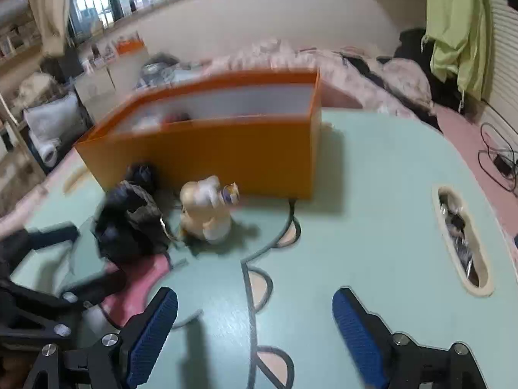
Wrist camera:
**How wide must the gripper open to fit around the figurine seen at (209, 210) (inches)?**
1.2

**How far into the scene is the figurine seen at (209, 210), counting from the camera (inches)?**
5.3

